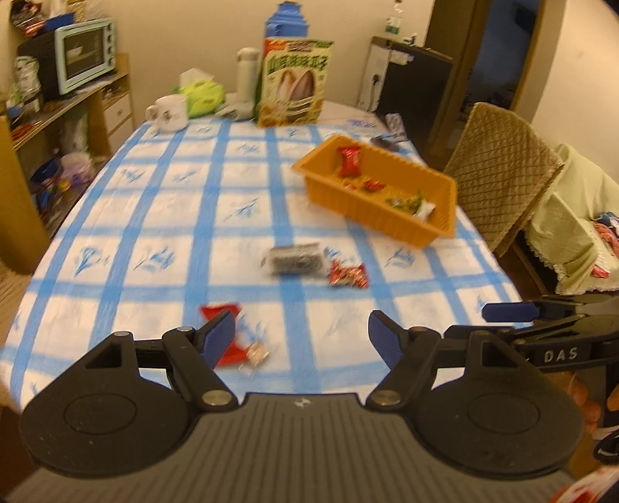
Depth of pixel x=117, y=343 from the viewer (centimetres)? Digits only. 7.8
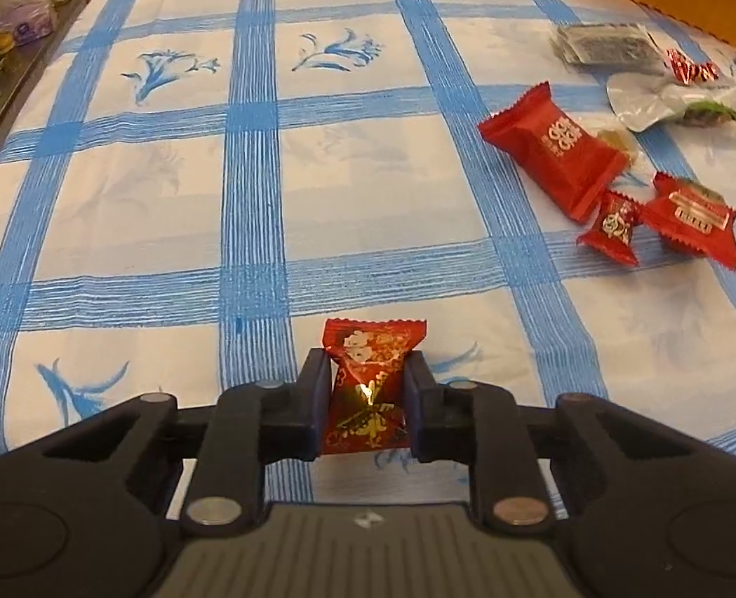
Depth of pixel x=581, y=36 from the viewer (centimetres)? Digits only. 30.0
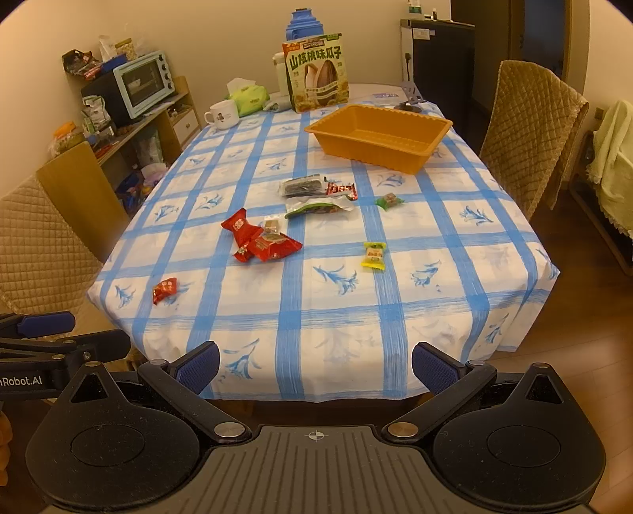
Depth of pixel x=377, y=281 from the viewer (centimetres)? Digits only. 38.2
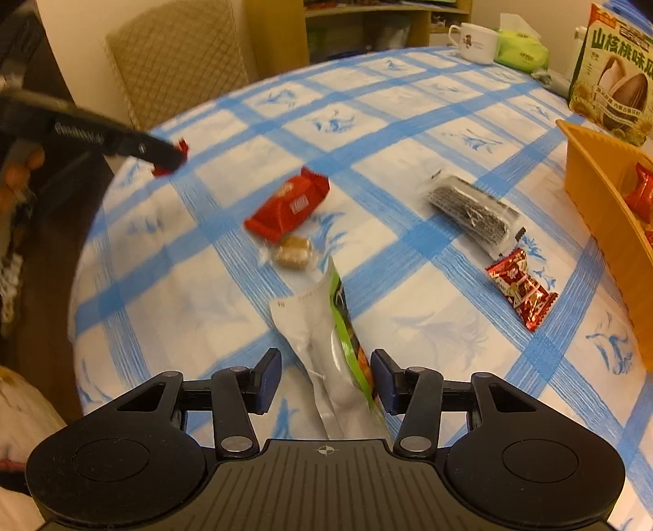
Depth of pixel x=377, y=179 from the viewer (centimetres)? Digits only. 25.7
